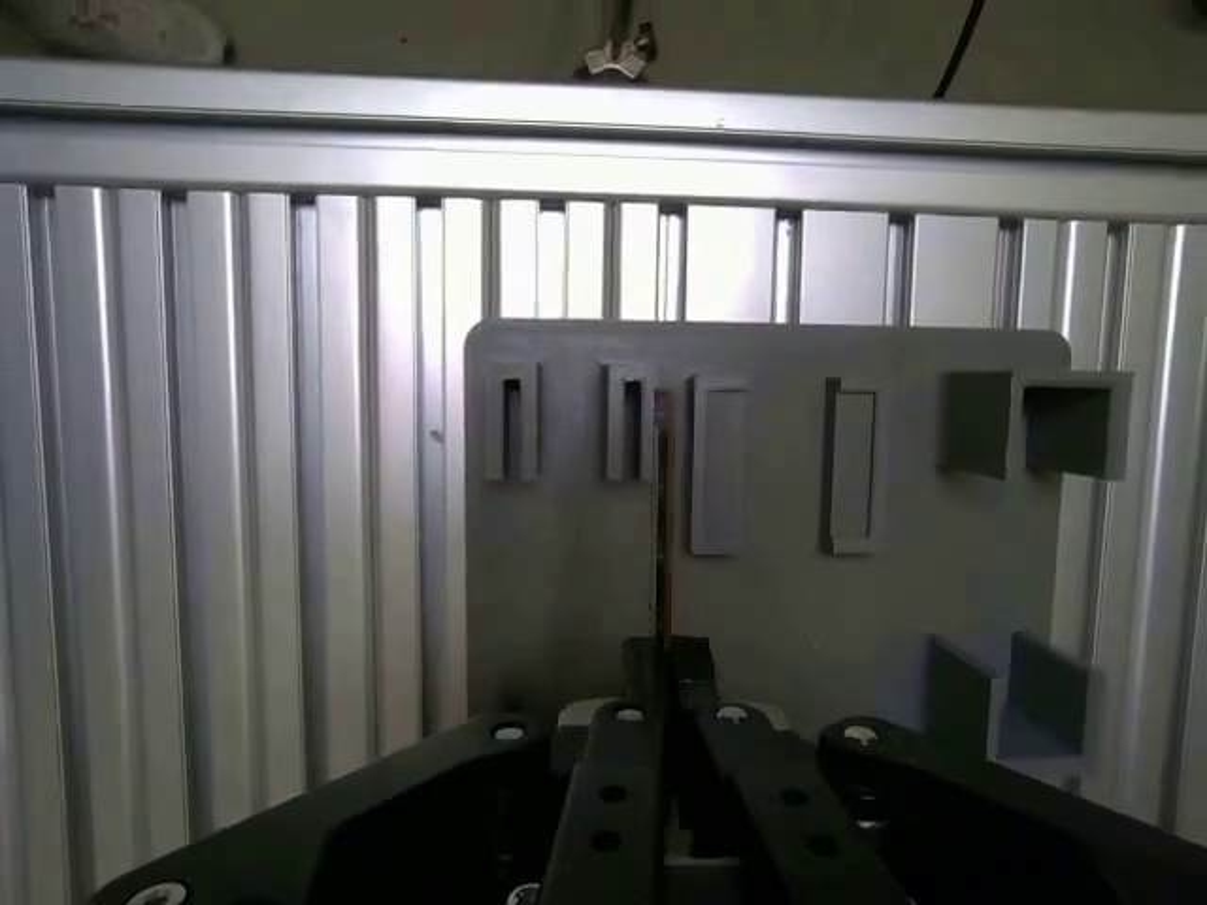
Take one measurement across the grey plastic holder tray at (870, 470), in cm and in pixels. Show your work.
Physical size ≈ 20.6 cm
Edge pixels: (467, 488), (1055, 556)
Size in the image = sqrt((1055 - 467)^2 + (556 - 488)^2) = 592 px
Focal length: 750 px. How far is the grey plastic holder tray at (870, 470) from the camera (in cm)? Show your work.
Depth = focal length * physical size / size in the image = 750 * 20.6 / 592 = 26.1 cm
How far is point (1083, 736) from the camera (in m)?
0.23
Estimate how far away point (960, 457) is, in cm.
23.9
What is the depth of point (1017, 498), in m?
0.26
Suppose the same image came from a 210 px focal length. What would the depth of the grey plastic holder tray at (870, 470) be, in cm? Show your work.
Depth = focal length * physical size / size in the image = 210 * 20.6 / 592 = 7.3 cm
